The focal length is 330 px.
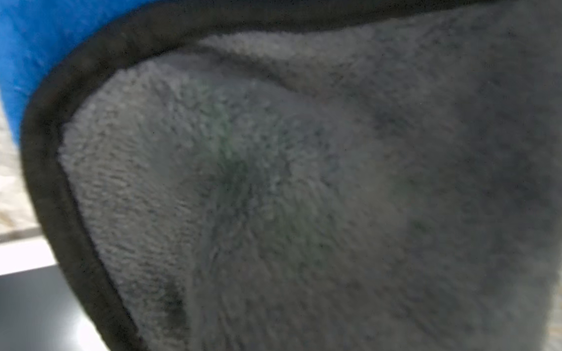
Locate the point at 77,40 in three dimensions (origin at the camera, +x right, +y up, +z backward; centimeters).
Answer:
(-5.2, 3.2, -8.2)

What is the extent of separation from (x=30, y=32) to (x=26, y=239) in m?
0.054

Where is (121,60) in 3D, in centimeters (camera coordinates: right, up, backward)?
(-4.0, 2.7, -8.2)

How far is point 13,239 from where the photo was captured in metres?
0.093

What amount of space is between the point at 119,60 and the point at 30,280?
0.067 metres

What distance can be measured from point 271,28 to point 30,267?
3.75 inches

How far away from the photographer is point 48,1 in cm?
8.1

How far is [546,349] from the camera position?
10.4cm

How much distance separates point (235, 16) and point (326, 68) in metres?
0.026

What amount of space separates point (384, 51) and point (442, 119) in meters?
0.023

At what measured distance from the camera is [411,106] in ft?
0.302

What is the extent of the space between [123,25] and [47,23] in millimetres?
20

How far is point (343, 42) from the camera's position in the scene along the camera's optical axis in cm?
9.0

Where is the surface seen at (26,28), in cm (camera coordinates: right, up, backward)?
(-6.4, 3.4, -8.0)

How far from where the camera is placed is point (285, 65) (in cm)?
8.8

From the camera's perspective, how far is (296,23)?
0.089 metres

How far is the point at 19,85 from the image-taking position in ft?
0.264

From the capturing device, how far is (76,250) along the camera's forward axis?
0.266ft
